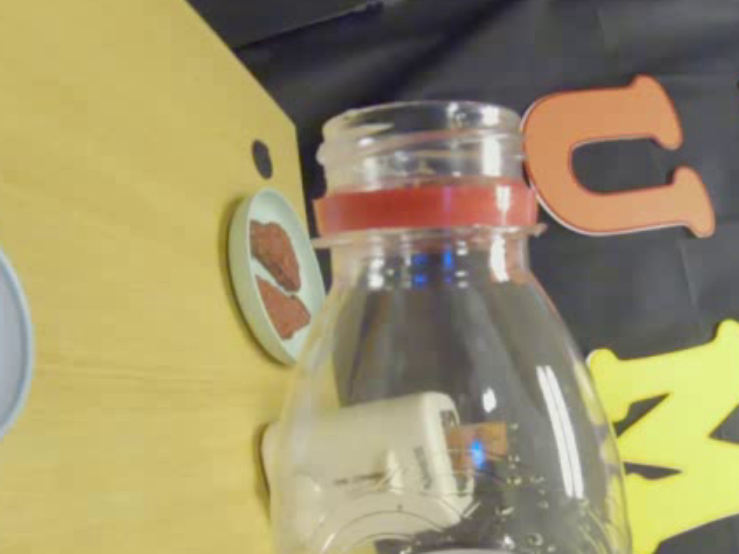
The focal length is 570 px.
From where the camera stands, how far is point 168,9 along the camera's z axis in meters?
0.696

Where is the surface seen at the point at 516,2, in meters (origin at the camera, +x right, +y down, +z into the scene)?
(0.249, -0.634, 0.983)

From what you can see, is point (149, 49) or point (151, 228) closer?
point (151, 228)

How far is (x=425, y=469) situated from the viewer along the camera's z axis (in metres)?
0.080

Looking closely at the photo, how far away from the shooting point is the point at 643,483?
71.7 centimetres

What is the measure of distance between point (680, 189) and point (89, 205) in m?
0.865

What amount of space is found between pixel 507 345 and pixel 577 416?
0.018 meters

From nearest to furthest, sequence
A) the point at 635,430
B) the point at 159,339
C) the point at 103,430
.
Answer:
the point at 103,430, the point at 159,339, the point at 635,430

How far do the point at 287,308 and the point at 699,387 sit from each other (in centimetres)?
61.9

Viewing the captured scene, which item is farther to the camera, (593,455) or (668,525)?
(668,525)

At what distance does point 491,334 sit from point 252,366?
561 mm

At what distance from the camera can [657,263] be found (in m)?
0.826

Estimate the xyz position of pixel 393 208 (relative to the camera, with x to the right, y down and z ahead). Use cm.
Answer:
(0.4, -1.2, 9.0)

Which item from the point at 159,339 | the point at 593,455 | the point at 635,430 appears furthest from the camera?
the point at 635,430

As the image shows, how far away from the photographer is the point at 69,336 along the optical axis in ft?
1.251

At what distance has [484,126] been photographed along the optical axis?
0.296 feet

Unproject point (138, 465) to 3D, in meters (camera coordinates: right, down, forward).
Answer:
(-0.182, 0.153, 0.391)

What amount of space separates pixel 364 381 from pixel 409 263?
2.2 cm

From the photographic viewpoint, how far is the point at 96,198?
46.9 cm

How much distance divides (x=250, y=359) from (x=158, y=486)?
9.37 inches

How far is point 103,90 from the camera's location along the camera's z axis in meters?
0.518

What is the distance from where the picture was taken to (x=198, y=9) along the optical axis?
2.875 feet

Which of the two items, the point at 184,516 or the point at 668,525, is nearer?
the point at 184,516
